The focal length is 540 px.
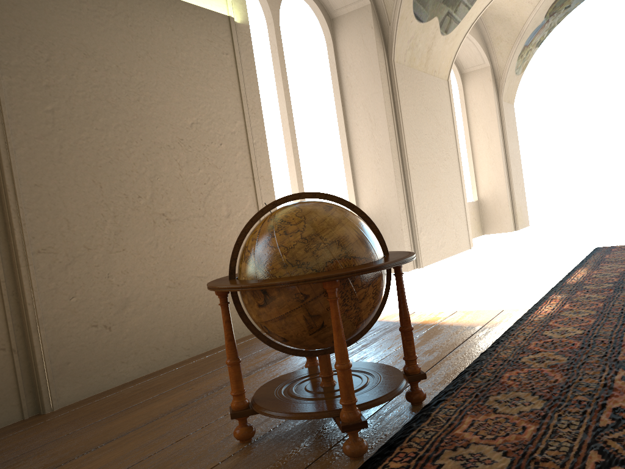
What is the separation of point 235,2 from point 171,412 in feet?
17.8

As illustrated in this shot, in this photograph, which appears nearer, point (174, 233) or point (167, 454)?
point (167, 454)

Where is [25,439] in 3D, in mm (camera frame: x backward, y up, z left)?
(-3924, -1406, 2082)

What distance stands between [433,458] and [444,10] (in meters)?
11.3

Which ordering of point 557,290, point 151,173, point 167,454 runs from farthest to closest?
point 557,290, point 151,173, point 167,454

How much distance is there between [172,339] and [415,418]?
3.22 metres

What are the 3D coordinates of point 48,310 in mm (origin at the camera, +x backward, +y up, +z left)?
(-4600, -554, 2244)

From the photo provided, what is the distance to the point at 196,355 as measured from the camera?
5889 millimetres

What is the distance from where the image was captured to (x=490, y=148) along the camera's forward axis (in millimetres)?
17166

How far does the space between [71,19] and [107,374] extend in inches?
130

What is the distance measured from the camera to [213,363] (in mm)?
5419

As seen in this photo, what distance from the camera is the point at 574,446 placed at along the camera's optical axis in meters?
2.56

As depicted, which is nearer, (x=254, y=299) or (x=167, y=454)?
(x=254, y=299)

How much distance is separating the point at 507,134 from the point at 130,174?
14.8m

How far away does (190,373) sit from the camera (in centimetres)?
514

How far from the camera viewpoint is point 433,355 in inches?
179

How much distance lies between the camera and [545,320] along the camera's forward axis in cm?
505

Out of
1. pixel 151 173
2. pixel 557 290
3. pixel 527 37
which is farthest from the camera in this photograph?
pixel 527 37

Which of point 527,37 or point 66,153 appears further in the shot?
point 527,37

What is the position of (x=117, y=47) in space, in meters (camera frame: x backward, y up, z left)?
(-5.43, 1.99, 1.96)

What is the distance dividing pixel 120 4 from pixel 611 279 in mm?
6359

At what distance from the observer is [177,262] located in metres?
5.80

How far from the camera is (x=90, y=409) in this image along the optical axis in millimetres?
4434
